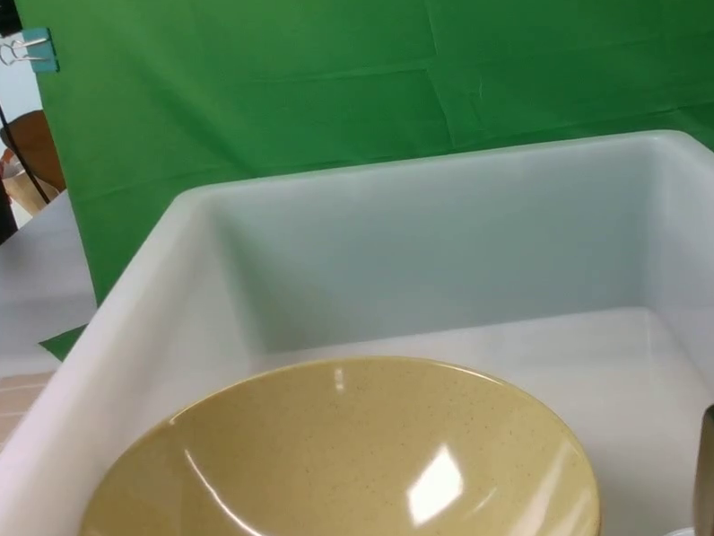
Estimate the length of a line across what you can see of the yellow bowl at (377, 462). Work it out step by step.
Actual size ≈ 22.0 cm
Opposite edges: (114, 464), (588, 464)
Apparent size = 588 − 114 = 474 px
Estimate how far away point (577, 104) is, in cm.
66.9
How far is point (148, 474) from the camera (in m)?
0.38
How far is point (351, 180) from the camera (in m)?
0.64
